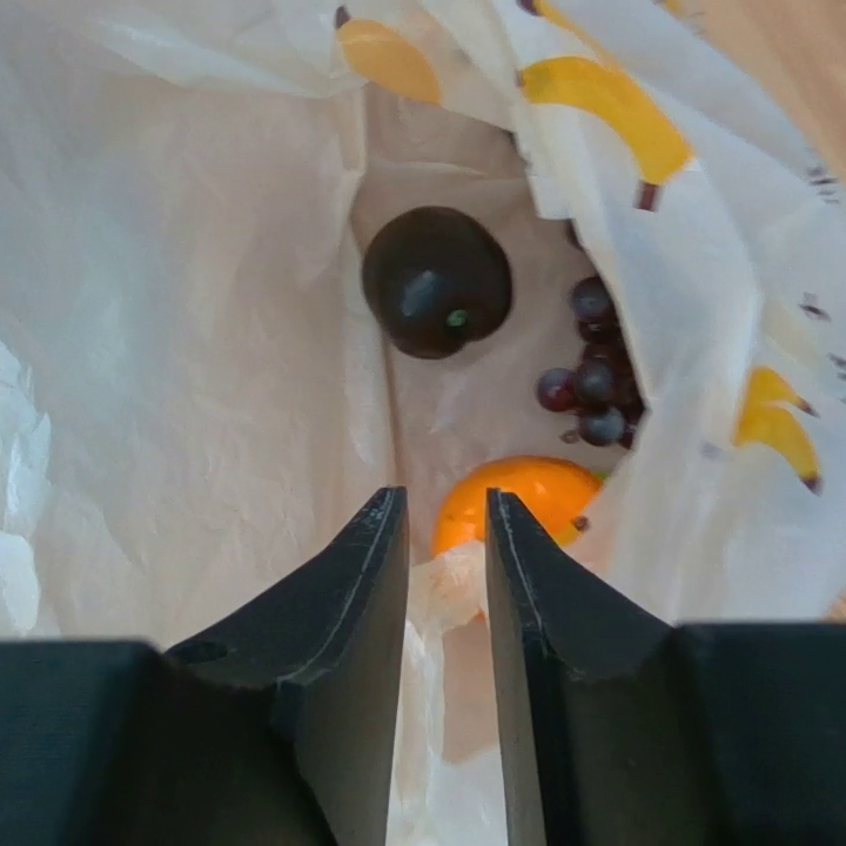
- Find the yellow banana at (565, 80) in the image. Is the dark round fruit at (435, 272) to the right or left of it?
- Left
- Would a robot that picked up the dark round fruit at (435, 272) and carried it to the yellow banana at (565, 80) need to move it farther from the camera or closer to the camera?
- Closer
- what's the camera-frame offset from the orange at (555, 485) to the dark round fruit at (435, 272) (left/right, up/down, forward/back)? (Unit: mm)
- Left: 52 mm, then up: 88 mm, then back: 25 mm
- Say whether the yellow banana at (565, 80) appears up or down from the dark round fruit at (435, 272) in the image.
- Up
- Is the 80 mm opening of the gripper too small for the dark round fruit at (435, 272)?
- No
